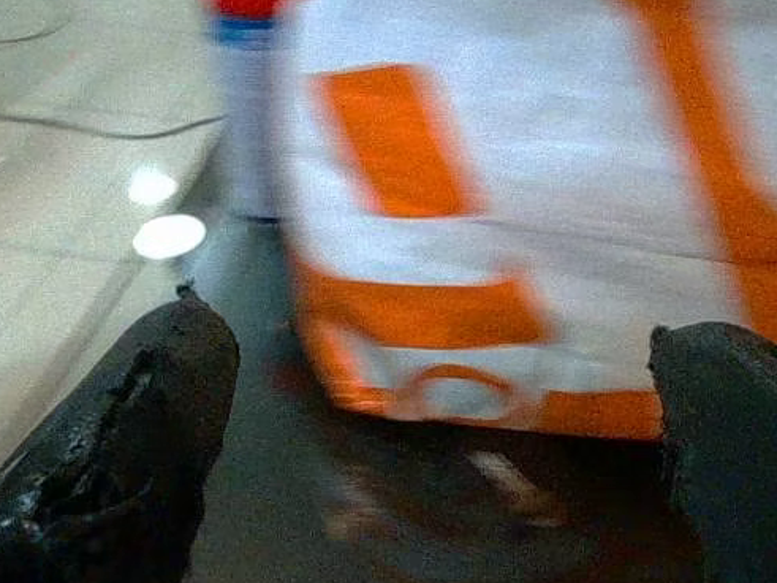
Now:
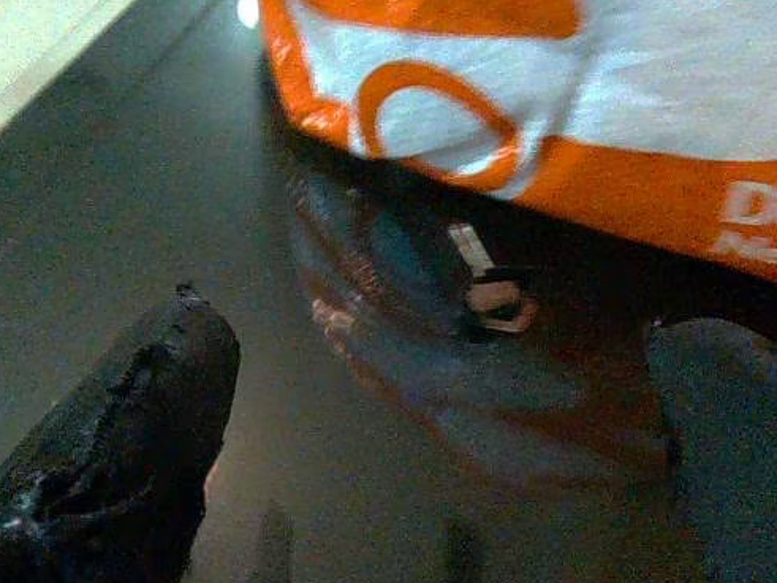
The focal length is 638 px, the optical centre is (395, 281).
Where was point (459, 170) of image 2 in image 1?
[483, 417]
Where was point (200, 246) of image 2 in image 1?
[307, 525]
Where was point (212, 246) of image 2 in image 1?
[316, 522]
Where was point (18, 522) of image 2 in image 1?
on the gripper
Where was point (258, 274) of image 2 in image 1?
[359, 536]
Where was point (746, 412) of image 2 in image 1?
on the gripper
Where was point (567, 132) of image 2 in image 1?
[560, 384]
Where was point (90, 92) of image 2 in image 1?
hidden
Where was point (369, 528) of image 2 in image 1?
out of view
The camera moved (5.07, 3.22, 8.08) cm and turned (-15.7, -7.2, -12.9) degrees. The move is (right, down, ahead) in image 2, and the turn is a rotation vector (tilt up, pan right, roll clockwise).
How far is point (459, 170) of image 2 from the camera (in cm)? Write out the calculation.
In image 1: (483, 417)
Lens distortion: small
Without the rotation = (483, 417) rotated by (15.7, 7.2, 12.9) degrees = (550, 268)
Disparity in y = 268 - 170 = 98 px
Pixels from centre = 268 - 281 = -13 px
Depth = (focal length × move down - pixels from centre × move ahead) / disparity = (638 × 3.22 - (-13) × 8.08) / 98 = (2054.36 - (-105.04)) / 98 = 2159.4 / 98 = 22.0 cm
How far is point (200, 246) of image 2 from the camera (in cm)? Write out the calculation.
In image 1: (307, 525)
Lens distortion: small
Without the rotation = (307, 525) rotated by (15.7, 7.2, 12.9) degrees = (361, 324)
Disparity in x = 361 - 200 = 161 px
Pixels from centre = 361 - 395 = -34 px
Depth = (focal length × move right - pixels from centre × move ahead) / disparity = (638 × 5.07 - (-34) × 8.08) / 161 = (3234.66 - (-274.72)) / 161 = 3509.38 / 161 = 21.8 cm
